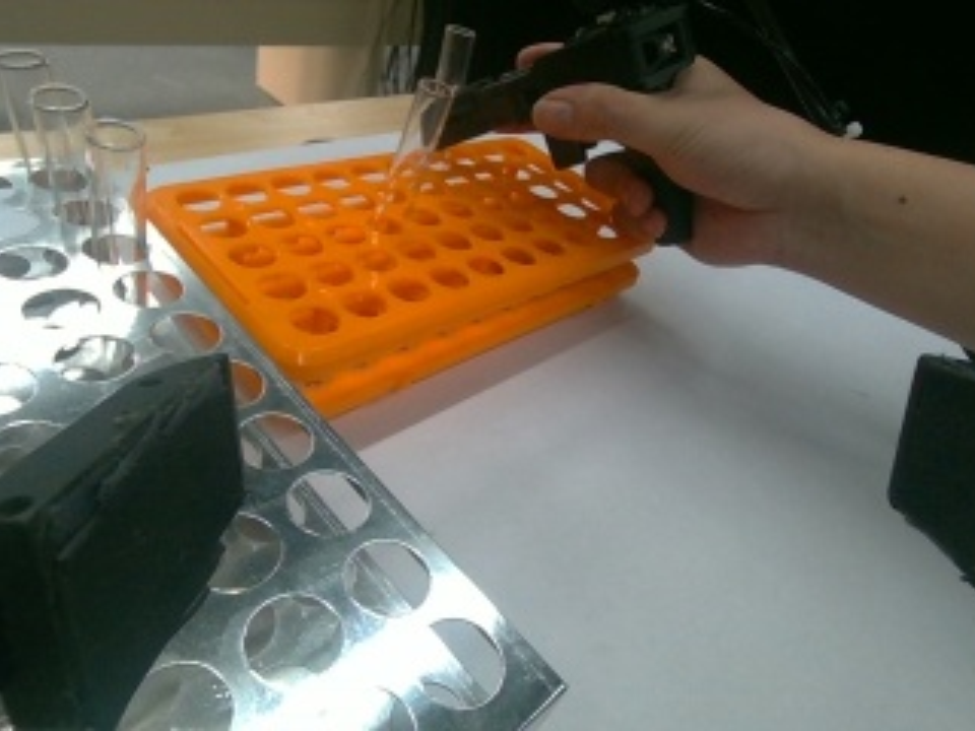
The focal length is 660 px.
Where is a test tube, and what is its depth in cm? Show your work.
Position in the image: (117, 141)
Opposite edges: (114, 120), (114, 263)
Size in pixels = 263 - 120 = 143 px
Real size ≈ 4.2 cm
Depth = focal length × real size / size in pixels = 660 × 4.2 / 143 = 19.4 cm
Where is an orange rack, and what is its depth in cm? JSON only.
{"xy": [373, 290], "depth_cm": 26.5}
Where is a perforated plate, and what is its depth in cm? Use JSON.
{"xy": [345, 635], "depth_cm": 13.3}
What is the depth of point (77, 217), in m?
0.212
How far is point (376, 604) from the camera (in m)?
0.139
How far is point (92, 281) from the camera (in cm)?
19.1
